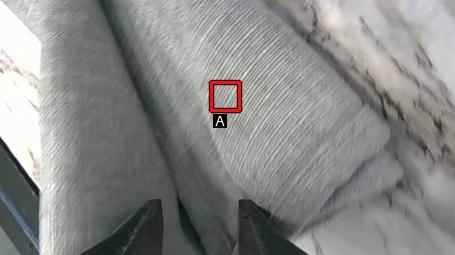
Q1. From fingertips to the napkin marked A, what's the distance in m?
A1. 0.046

